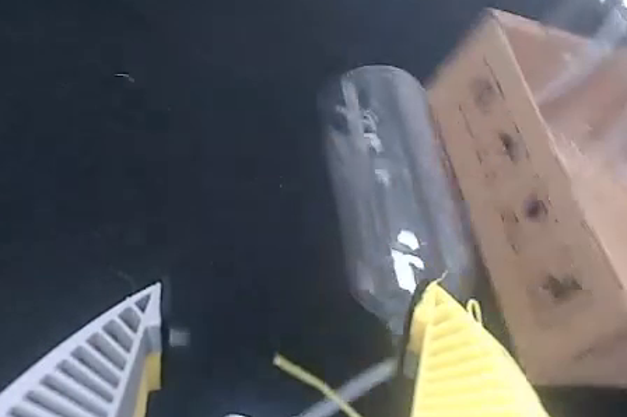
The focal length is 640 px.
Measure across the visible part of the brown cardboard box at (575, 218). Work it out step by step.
Real size ≈ 15.0 cm
Endpoints: (534, 23), (611, 385)
Apparent size = √((611 − 534)² + (385 − 23)²) = 370 px
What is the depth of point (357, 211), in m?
0.231
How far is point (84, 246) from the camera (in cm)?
19.7
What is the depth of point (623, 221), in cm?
32.2
